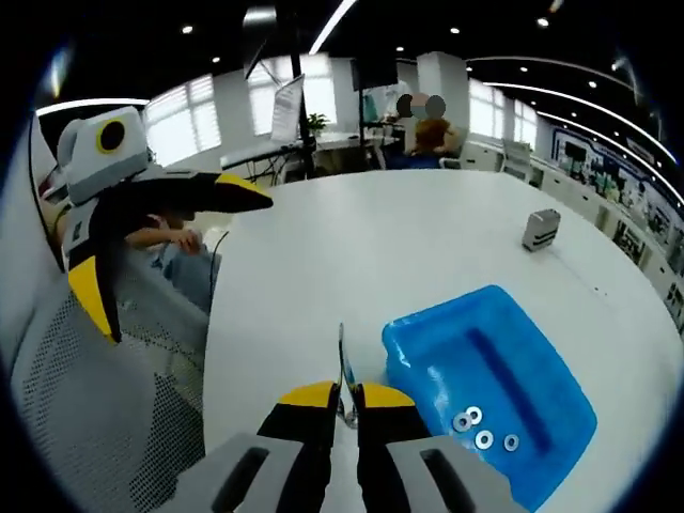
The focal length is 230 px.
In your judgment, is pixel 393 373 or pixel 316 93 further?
pixel 316 93

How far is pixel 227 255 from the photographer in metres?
0.32

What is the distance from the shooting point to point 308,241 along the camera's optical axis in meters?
0.34

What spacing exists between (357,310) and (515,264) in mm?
256

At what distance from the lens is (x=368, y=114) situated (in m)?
1.44

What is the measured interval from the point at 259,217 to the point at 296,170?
170.3 centimetres

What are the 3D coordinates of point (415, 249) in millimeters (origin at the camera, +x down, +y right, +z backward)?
(-34, 99, -308)

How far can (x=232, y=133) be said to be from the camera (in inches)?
119.25

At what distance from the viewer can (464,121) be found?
8.724 ft

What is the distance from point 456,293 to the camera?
237mm

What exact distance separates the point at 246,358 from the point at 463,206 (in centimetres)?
49.0

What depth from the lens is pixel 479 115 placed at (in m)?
3.33

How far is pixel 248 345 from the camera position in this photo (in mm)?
195

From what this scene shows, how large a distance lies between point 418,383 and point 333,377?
7.9 cm

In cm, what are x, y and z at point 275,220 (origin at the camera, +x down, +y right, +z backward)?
(-10.0, -13.3, -40.8)

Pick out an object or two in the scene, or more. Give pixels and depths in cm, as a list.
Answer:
- washers (484, 444): 10.6 cm
- container (513, 369): 14.3 cm

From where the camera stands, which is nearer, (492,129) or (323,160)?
(323,160)

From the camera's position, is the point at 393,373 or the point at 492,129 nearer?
the point at 393,373
